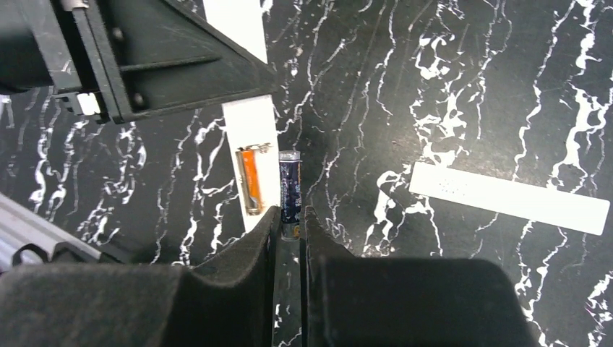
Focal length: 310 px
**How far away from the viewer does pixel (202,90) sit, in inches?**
6.5 inches.

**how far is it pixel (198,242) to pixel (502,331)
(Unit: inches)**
14.5 inches.

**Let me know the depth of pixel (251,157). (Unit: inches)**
7.6 inches.

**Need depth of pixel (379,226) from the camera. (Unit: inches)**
11.9 inches.

